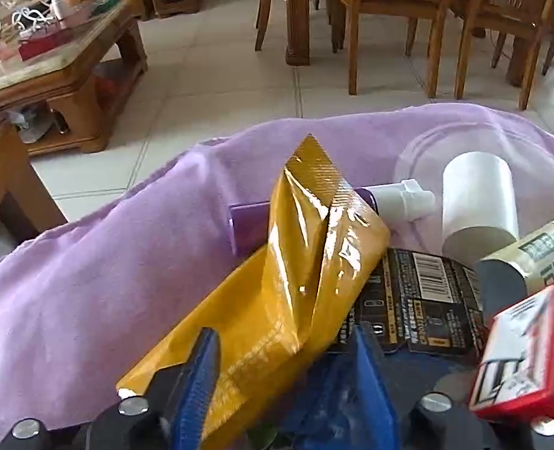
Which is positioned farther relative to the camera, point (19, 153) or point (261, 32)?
point (261, 32)

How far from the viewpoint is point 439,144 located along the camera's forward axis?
0.20m

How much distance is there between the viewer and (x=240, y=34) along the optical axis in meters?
2.09

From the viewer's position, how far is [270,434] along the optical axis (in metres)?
0.11

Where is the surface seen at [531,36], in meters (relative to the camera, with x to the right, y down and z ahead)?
(1.177, -0.906, 1.279)

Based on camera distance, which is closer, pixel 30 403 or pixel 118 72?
pixel 30 403

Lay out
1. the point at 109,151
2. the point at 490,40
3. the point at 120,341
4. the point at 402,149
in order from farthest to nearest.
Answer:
1. the point at 490,40
2. the point at 109,151
3. the point at 402,149
4. the point at 120,341

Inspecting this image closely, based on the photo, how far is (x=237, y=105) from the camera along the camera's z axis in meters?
1.55

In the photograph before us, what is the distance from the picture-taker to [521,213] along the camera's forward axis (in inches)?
6.81

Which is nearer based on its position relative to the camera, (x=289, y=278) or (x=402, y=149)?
(x=289, y=278)

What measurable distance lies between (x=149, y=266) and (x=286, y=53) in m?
1.82

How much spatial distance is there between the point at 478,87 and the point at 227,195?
1957mm

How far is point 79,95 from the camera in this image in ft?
4.09

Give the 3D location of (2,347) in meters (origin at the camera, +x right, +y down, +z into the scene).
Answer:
(-0.136, 0.058, 0.139)

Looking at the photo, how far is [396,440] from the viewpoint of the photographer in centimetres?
6.4

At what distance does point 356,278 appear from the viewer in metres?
0.12

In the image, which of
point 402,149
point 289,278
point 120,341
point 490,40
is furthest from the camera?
point 490,40

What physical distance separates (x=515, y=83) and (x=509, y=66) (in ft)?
0.47

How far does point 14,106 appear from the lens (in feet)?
3.92

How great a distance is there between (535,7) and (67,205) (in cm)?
218.0

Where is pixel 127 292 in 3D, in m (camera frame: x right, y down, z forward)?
(-0.068, 0.030, 0.158)

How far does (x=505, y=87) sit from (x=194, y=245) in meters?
2.13

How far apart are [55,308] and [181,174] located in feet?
0.31
